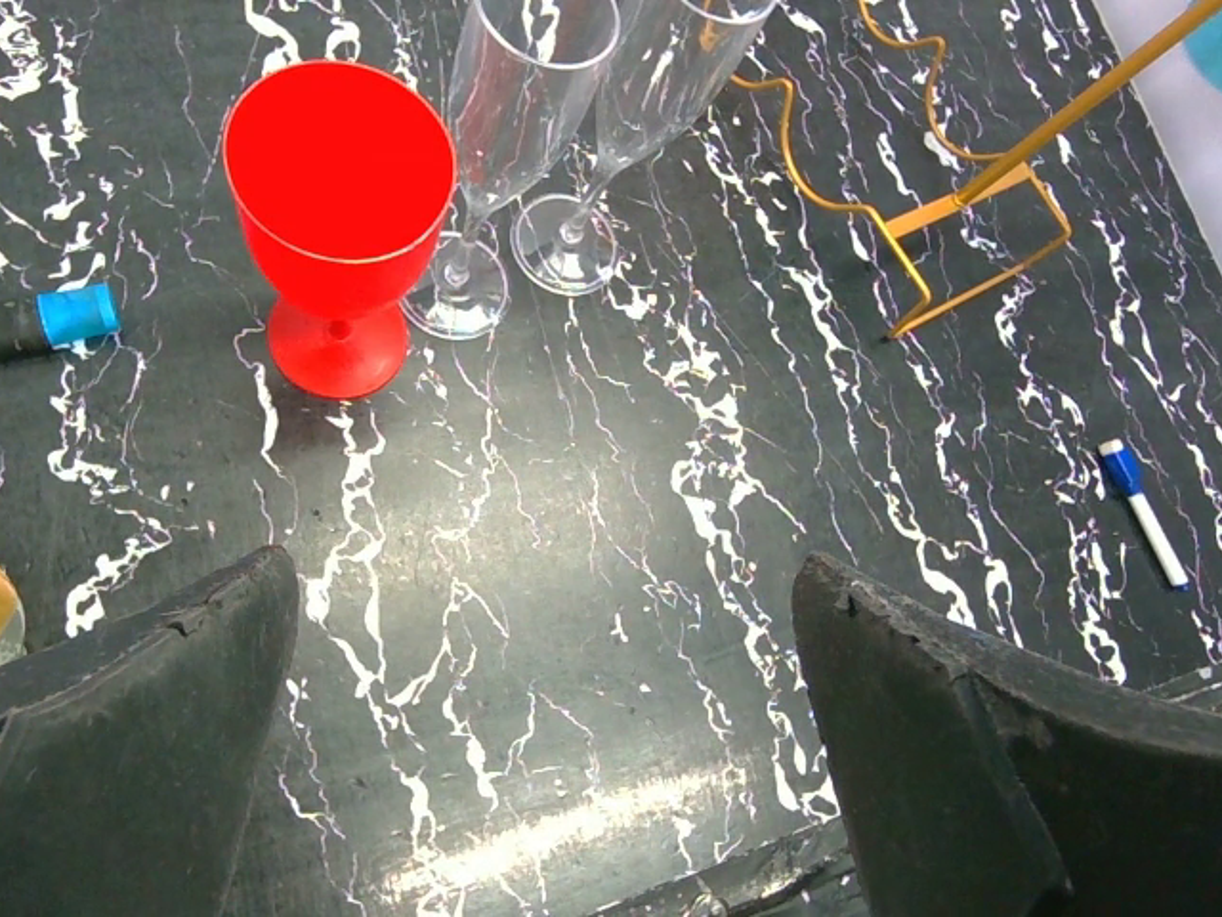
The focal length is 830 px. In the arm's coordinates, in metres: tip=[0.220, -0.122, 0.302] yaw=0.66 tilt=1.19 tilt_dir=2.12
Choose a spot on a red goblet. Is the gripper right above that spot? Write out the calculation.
Red goblet: at (337, 144)
Going straight down, the gripper lands at: (390, 662)
Offset right in the picture ≈ -0.046 m
Offset up in the picture ≈ 0.197 m
Picture right, in the arm's axes = (cos(yaw), sin(yaw)) = (cos(0.66), sin(0.66)) = (0.790, 0.613)
Picture up, in the arm's axes = (-sin(yaw), cos(yaw)) = (-0.613, 0.790)
Move = offset right · picture right + offset up · picture up = -0.046 · (0.790, 0.613) + 0.197 · (-0.613, 0.790) = (-0.157, 0.127) m
Target = tip + move = (0.220, -0.122) + (-0.157, 0.127) = (0.063, 0.005) m
Distance to move = √((-0.157)² + 0.127²) = 0.202 m
Lined up (within 0.02 m)? 0.202 ≥ 0.02, so no
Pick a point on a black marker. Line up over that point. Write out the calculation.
Black marker: at (39, 323)
Going straight down, the gripper lands at: (390, 662)
Offset right in the picture ≈ -0.181 m
Offset up in the picture ≈ 0.155 m
Picture right, in the arm's axes = (cos(yaw), sin(yaw)) = (cos(0.66), sin(0.66)) = (0.790, 0.613)
Picture up, in the arm's axes = (-sin(yaw), cos(yaw)) = (-0.613, 0.790)
Move = offset right · picture right + offset up · picture up = -0.181 · (0.790, 0.613) + 0.155 · (-0.613, 0.790) = (-0.238, 0.011) m
Target = tip + move = (0.220, -0.122) + (-0.238, 0.011) = (-0.018, -0.111) m
Distance to move = √((-0.238)² + 0.011²) = 0.238 m
Lined up to begin with (within 0.02 m)? 0.238 ≥ 0.02, so no
